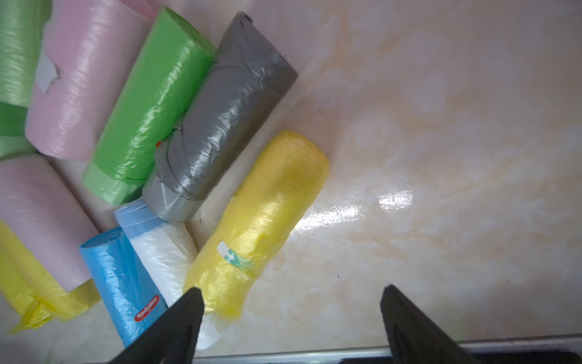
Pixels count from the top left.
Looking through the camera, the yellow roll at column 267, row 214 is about 13.4 centimeters away.
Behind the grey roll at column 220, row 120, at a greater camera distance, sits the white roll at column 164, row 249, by 4.7 centimeters.
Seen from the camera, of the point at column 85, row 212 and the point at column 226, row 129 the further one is the point at column 85, row 212.
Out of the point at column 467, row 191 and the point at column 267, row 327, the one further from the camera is the point at column 267, row 327.
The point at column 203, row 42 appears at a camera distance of 13.9 centimeters.
